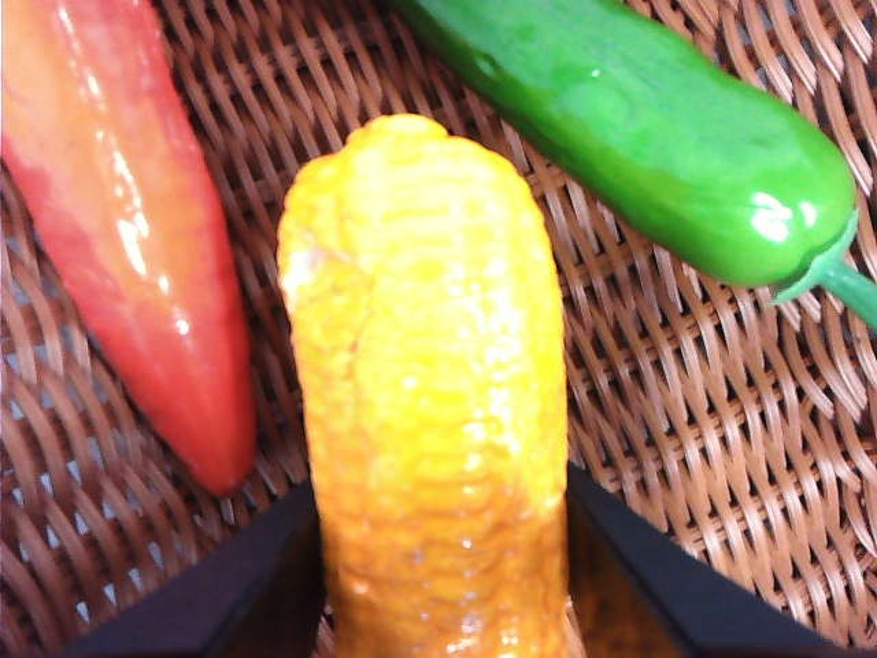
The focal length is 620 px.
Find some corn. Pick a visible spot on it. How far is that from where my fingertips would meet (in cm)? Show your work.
Where the fingertips would meet: pixel (453, 479), depth ≈ 12.3 cm
Corn: pixel (424, 396), depth ≈ 8.4 cm
Ahead = object depth - fingertip depth = 8.4 - 12.3 = -3.9 cm
Right of the fingertips ≈ -0.4 cm
Down from the fingertips ≈ -2.1 cm
Distance = sqrt(ahead^2 + right^2 + down^2) = sqrt((-3.9)^2 + (-0.4)^2 + (-2.1)^2) = 4.4 cm
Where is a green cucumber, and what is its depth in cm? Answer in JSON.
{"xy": [643, 124], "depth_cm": 11.1}
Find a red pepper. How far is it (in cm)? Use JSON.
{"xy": [122, 235], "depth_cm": 10.9}
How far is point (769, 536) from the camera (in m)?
0.14
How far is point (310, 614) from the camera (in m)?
0.10
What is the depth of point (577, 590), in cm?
10.7
